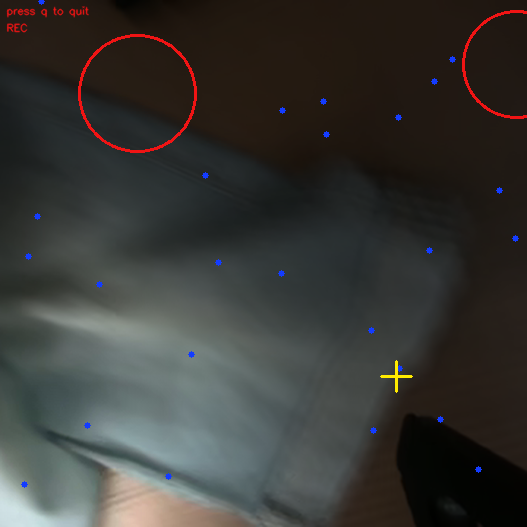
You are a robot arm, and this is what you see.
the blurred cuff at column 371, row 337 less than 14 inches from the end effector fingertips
Yes.

